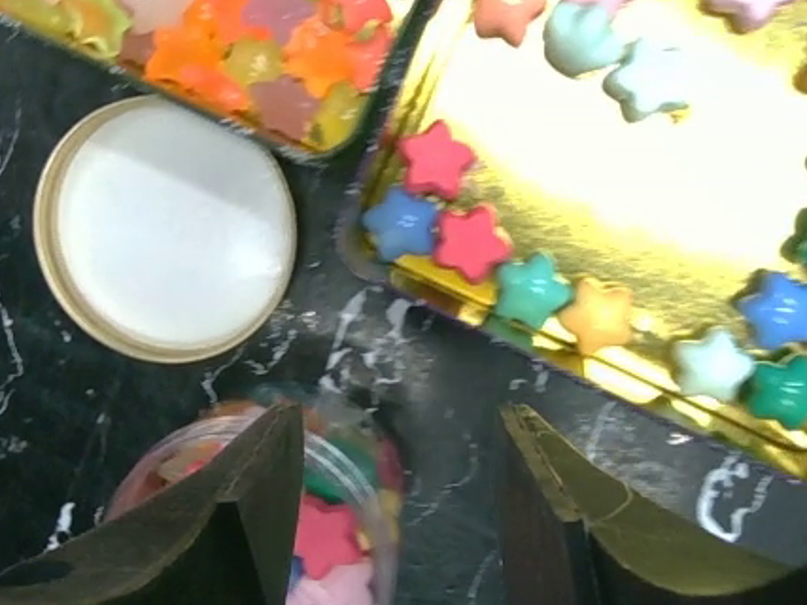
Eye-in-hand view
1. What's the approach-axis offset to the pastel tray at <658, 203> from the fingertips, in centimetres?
10.9 centimetres in the pointing direction.
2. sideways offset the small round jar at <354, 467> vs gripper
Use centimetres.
From here, 1.3 centimetres left.
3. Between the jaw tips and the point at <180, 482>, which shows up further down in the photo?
The point at <180, 482> is further down in the photo.
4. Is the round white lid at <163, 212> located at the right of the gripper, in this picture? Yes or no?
No
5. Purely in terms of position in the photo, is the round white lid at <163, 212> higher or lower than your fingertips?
In the photo, the round white lid at <163, 212> appears higher than the fingertips.
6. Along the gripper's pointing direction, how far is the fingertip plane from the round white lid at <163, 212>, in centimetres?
About 11.9 centimetres.
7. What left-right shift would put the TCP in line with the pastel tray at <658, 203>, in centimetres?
Best guess: 8.2 centimetres right.
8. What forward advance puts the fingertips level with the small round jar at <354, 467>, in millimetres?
I'd say 33 millimetres.
